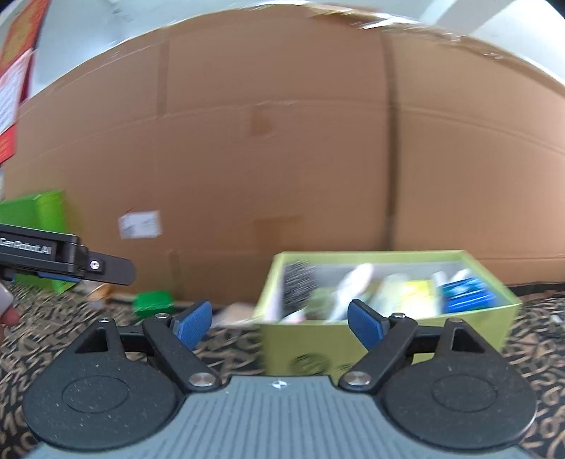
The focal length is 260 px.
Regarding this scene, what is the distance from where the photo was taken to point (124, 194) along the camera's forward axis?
0.401m

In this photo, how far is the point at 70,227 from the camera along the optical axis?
438 mm

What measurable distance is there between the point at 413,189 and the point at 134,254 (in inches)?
18.84

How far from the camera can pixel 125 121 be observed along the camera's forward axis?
36.4 centimetres

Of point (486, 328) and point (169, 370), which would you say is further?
point (486, 328)

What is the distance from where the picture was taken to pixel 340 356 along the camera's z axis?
237 mm

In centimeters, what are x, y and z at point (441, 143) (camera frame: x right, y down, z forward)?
(24.4, -14.2, 31.9)

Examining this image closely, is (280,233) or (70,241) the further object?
(280,233)

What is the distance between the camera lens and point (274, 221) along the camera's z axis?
0.387 metres

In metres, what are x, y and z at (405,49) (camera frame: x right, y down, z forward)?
(0.195, -0.290, 0.289)

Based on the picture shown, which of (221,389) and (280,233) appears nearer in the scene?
(221,389)

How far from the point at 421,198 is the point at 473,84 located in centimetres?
22.8

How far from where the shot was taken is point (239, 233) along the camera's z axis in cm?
39.7

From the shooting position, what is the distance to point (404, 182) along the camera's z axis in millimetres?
345

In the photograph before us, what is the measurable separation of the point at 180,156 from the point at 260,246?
0.610ft

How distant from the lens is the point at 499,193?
0.320 m

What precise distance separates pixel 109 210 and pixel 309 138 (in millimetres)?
373

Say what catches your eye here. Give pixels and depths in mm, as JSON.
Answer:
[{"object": "light-green box", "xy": [329, 346], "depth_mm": 234}]
